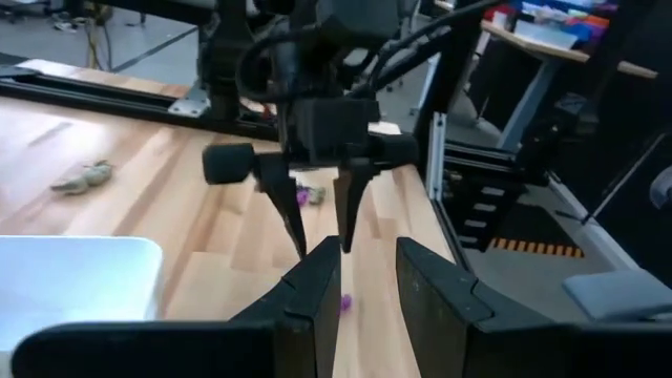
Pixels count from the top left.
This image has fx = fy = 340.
The spot at x=343, y=58 is at a depth of 10.3 inches.
The difference in camera distance, the spot at x=515, y=120 minus the spot at x=233, y=240, is 69.3 inches.
The camera sees the spot at x=546, y=282 at a depth of 66.6 inches.
Relative to the camera, the spot at x=460, y=165 sits at a depth of 25.3 inches.
The range from the camera to the spot at x=340, y=122 is 9.6 inches.
